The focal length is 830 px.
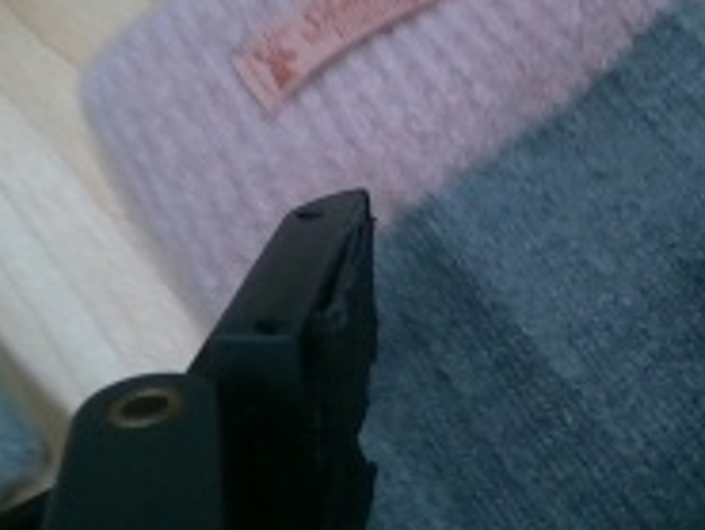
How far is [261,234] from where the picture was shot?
0.134 meters

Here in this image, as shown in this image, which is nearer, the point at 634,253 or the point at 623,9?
the point at 634,253

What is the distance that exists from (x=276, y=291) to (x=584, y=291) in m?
0.041

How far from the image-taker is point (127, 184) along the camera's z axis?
141mm

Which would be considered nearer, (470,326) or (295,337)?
(295,337)

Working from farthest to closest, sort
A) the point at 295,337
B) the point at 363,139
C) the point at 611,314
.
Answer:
1. the point at 363,139
2. the point at 611,314
3. the point at 295,337

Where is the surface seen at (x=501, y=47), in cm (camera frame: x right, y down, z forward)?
(2.4, -3.5, 12.8)

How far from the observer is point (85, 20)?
0.149 m

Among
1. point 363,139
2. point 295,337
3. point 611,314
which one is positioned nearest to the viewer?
point 295,337

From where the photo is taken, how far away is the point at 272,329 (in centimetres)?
7.3

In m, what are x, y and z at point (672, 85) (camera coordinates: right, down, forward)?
(0.049, -0.028, 0.121)

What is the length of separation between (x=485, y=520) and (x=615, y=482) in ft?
0.061

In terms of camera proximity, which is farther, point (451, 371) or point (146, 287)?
point (146, 287)

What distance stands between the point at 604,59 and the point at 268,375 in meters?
0.082

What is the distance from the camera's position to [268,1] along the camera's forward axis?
141 millimetres

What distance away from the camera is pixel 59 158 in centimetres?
14.5

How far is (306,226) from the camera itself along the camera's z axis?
0.304 ft

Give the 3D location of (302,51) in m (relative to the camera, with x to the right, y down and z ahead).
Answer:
(-0.008, -0.035, 0.137)

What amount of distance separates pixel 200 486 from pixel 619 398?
0.182 feet

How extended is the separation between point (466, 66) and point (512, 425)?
59mm

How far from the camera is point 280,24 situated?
0.139m

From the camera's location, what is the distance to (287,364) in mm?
71

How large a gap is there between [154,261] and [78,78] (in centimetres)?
3.6
